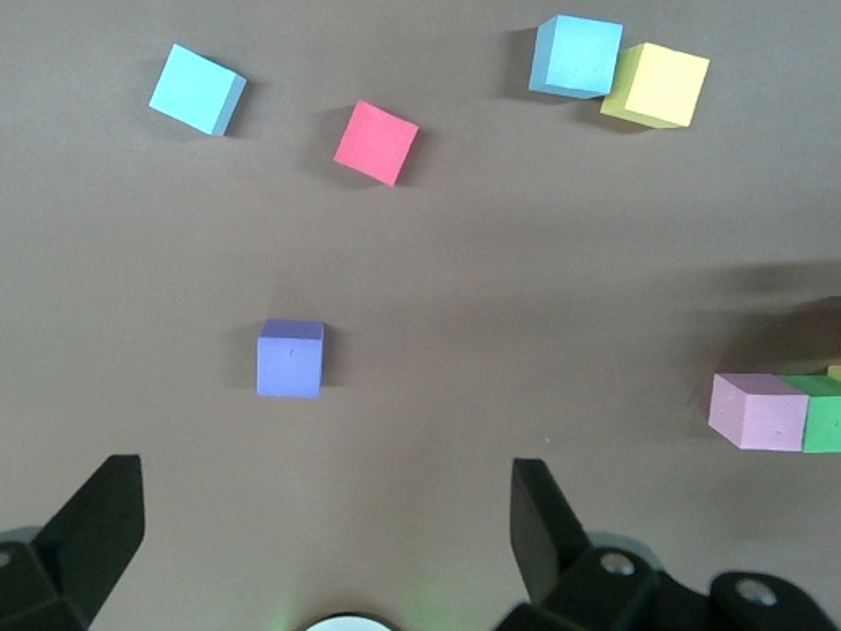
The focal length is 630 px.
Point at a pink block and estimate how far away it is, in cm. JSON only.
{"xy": [377, 141], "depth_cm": 56.3}
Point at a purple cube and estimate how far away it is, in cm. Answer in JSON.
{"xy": [290, 347], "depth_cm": 59.8}
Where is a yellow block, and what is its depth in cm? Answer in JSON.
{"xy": [657, 84], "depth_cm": 55.9}
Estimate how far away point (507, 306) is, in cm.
65.6
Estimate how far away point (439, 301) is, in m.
0.654
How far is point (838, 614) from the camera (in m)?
0.726
